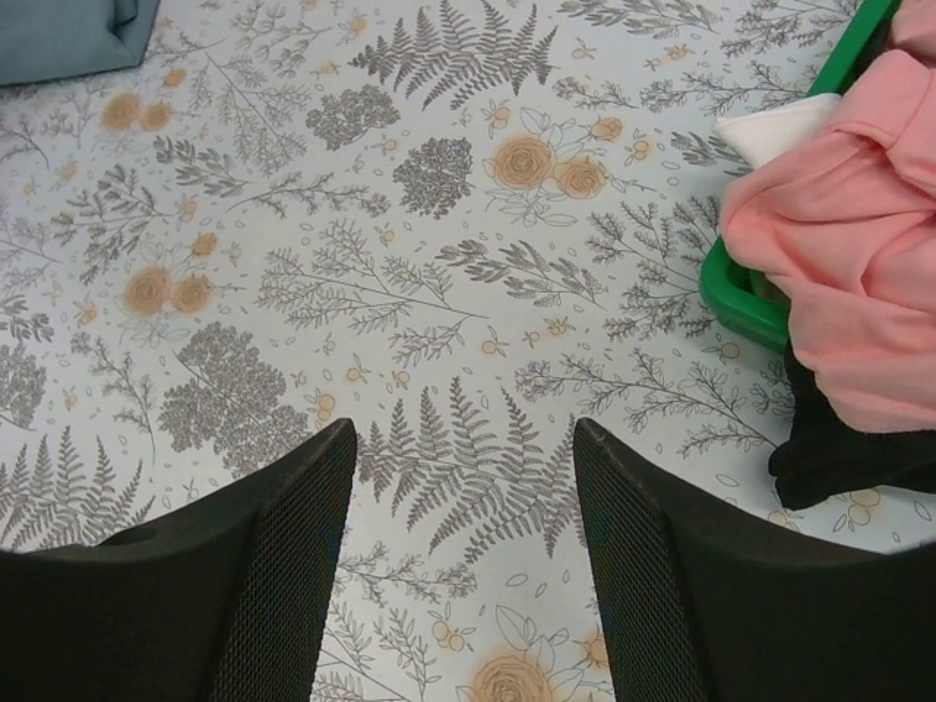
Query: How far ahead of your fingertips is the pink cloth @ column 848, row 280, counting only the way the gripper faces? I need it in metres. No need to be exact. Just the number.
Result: 0.08
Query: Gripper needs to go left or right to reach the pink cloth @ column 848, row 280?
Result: right
